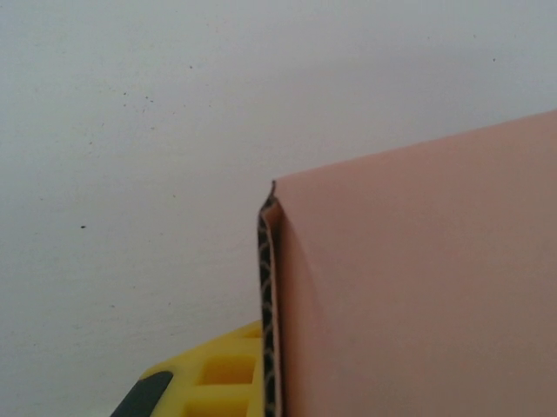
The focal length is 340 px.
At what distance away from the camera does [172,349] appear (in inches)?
5.21

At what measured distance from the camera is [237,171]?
15.8cm

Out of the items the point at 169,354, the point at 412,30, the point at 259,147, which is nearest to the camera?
the point at 169,354

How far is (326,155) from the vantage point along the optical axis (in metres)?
0.169

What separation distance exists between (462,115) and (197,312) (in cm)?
17.6

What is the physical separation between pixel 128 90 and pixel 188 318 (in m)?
0.108

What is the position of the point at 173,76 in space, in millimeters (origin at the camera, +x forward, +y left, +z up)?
(166, 50, 65)

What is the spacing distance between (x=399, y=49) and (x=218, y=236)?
0.151 meters

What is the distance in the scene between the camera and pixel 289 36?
0.186 metres

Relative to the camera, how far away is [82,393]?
0.404ft

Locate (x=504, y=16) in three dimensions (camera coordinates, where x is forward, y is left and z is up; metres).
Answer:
(0.222, -0.150, 0.127)

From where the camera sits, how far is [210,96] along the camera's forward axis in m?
0.167

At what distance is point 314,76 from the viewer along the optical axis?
181 millimetres

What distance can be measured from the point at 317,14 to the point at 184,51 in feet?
0.264

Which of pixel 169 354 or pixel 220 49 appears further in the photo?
pixel 220 49

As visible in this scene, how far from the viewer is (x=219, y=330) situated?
13.7 cm

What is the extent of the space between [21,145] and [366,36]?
0.604 feet

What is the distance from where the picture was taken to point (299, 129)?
0.170 m

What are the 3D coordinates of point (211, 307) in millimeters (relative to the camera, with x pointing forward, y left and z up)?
(139, 26, -41)

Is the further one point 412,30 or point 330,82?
point 412,30

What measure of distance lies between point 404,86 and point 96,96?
0.524 ft

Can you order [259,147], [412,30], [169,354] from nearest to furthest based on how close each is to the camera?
1. [169,354]
2. [259,147]
3. [412,30]
